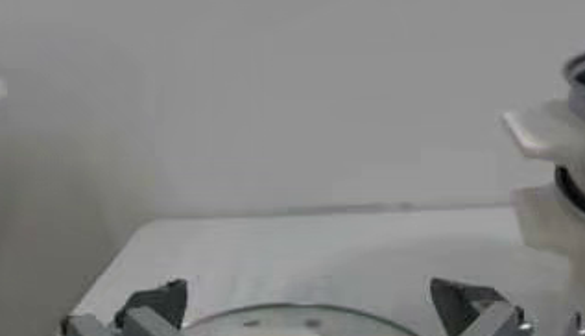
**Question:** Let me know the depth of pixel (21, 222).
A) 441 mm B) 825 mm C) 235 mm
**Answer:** B

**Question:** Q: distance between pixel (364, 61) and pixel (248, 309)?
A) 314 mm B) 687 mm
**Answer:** A

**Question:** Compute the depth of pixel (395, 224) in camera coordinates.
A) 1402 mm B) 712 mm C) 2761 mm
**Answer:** B

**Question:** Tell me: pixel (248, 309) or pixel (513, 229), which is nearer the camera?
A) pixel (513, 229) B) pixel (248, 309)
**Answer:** B

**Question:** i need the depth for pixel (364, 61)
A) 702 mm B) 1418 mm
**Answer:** A

